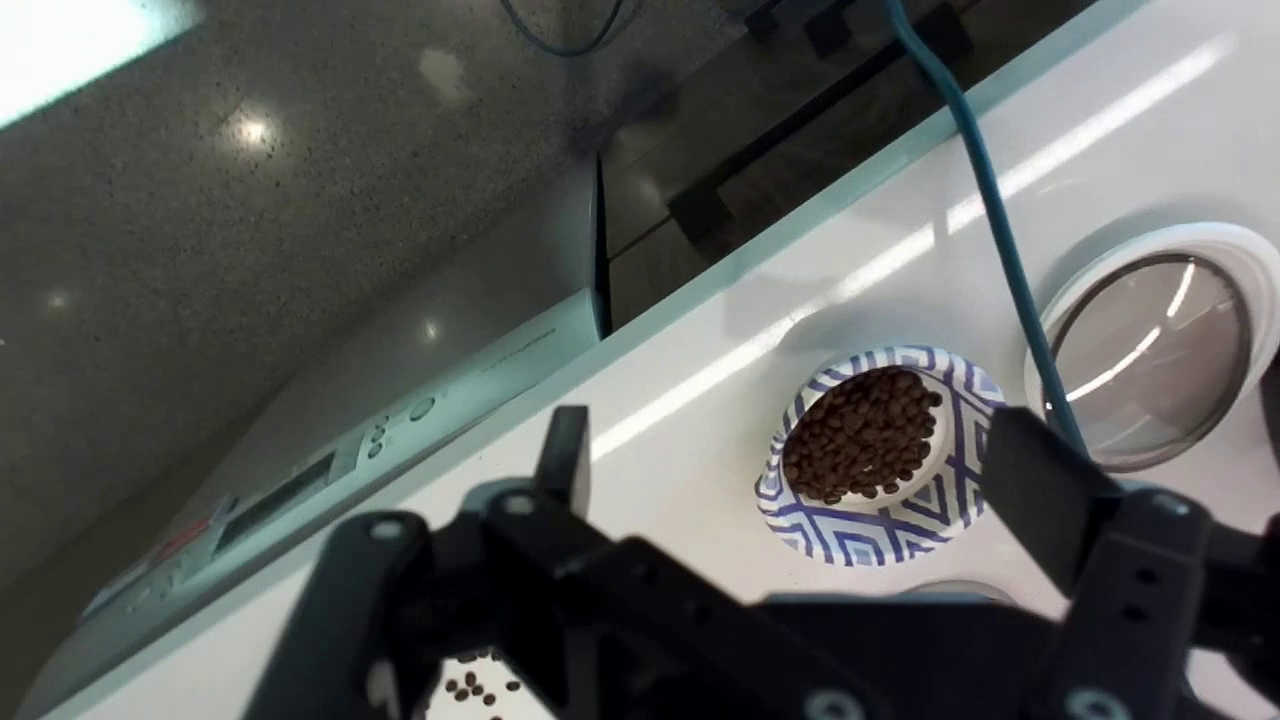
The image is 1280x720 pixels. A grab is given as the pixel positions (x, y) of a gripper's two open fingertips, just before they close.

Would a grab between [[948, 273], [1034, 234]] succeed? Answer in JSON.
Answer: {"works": true}

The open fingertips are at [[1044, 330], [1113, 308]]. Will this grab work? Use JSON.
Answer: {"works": false, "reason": "misses"}

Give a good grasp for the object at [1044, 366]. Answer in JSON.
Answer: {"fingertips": [[966, 275], [1023, 254]]}

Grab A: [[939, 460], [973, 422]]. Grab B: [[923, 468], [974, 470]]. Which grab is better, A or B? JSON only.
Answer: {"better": "B", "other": "slips"}

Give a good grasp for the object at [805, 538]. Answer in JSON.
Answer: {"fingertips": [[931, 445], [982, 437]]}

